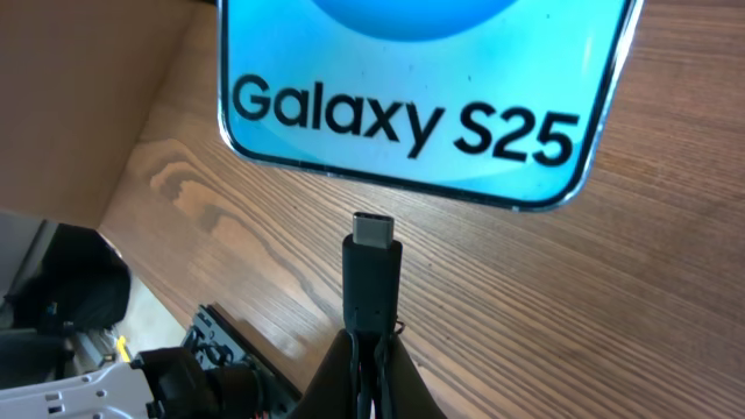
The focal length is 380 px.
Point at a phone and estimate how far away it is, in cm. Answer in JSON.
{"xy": [433, 97], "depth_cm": 6.4}
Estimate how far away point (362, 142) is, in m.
0.069
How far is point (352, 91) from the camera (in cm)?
6.7
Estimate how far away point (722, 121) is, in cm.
29.5
